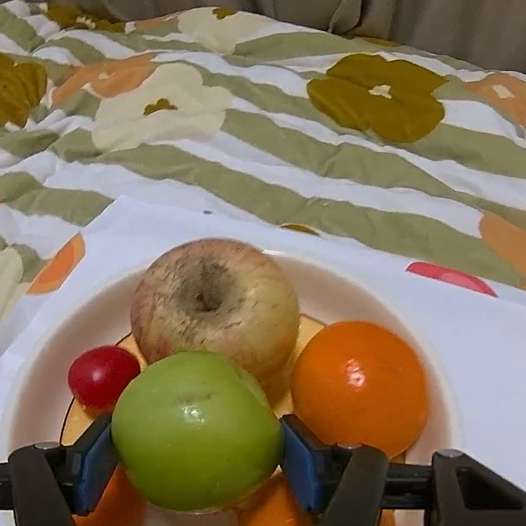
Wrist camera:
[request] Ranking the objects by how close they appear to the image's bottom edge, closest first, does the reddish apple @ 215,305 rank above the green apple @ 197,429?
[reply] no
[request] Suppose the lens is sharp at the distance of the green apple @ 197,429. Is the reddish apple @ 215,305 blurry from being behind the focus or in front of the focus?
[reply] behind the focus
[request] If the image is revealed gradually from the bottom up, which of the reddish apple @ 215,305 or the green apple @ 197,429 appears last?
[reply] the reddish apple
